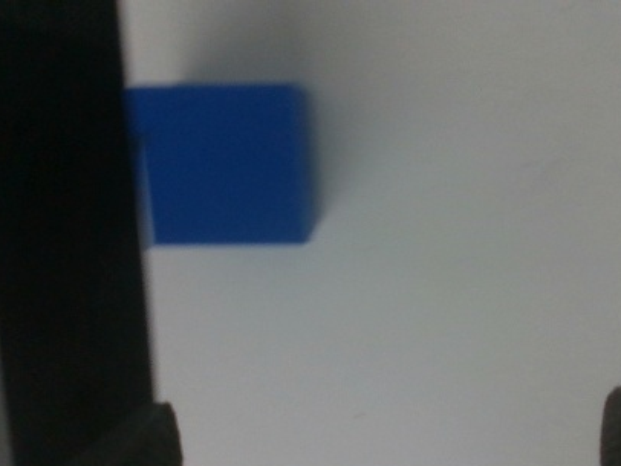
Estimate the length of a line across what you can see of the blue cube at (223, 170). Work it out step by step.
Actual span ≈ 4.7 cm
Endpoints: (221, 84), (225, 245)
Span in the image = √((225 − 221)² + (245 − 84)²) = 161 px
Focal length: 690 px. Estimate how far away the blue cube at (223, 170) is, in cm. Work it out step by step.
Distance from the camera = focal length × actual span / span in the image = 690 × 4.7 / 161 = 20.1 cm
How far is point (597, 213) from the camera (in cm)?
26.5
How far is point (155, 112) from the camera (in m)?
0.20
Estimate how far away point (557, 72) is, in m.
0.26
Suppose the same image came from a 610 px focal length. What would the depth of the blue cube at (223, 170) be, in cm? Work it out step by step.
Distance from the camera = focal length × actual span / span in the image = 610 × 4.7 / 161 = 17.8 cm
